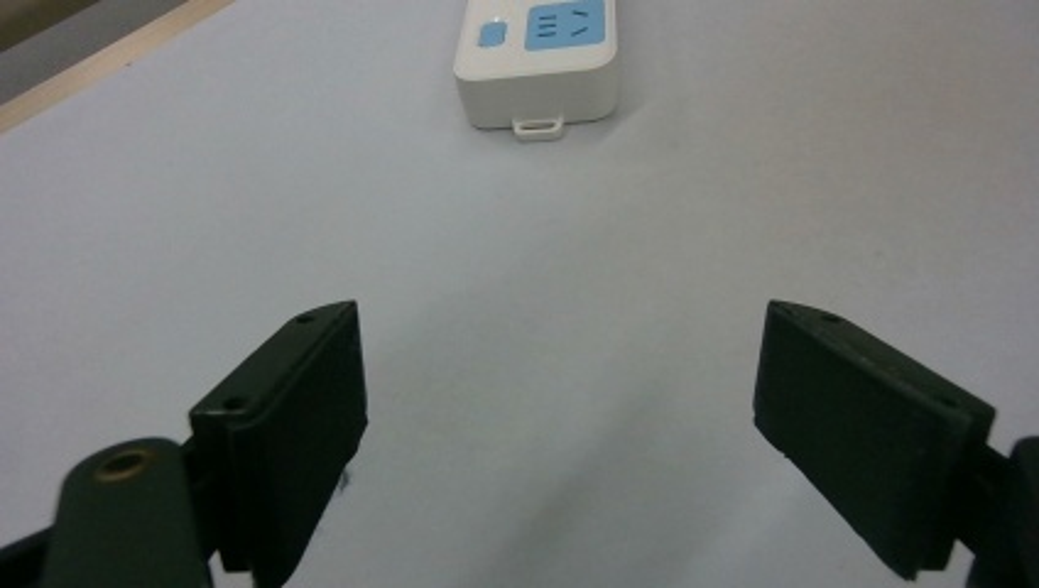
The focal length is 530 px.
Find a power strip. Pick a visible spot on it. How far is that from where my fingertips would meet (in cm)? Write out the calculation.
Where the fingertips would meet: at (567, 324), depth ≈ 11.2 cm
Power strip: at (535, 62), depth ≈ 22.4 cm
Ahead = object depth − fingertip depth = 22.4 − 11.2 = 11.2 cm
Right of the fingertips ≈ -0.3 cm
Down from the fingertips ≈ -10.5 cm
Straight-line distance = √(ahead² + right² + down²) = √(11.2² + (-0.3)² + (-10.5)²) = 15.4 cm
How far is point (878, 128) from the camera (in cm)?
21.2
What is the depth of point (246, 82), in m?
0.307
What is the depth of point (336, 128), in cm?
26.8
